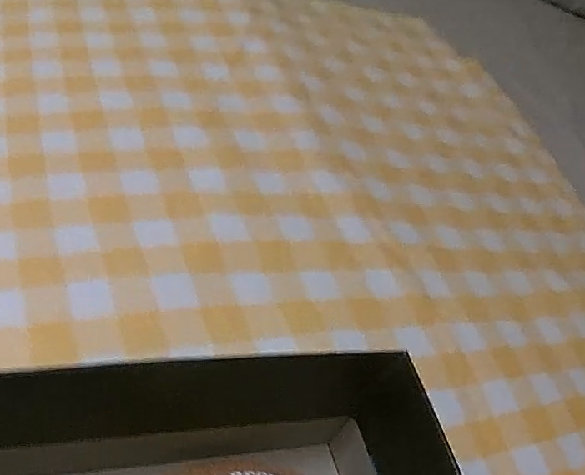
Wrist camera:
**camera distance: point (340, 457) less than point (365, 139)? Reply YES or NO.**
YES

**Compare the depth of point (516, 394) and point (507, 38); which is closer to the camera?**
point (516, 394)

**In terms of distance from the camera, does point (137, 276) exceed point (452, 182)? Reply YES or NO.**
NO

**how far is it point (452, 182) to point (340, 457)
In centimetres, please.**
27.0

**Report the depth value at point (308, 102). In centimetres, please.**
45.0

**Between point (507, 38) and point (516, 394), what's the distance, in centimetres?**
60.9

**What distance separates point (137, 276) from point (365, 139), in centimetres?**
22.5

